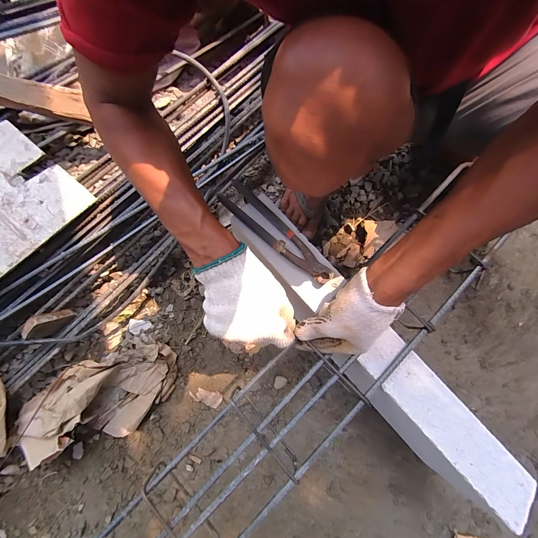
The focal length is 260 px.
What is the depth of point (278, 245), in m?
0.400
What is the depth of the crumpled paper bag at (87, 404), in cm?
50.8
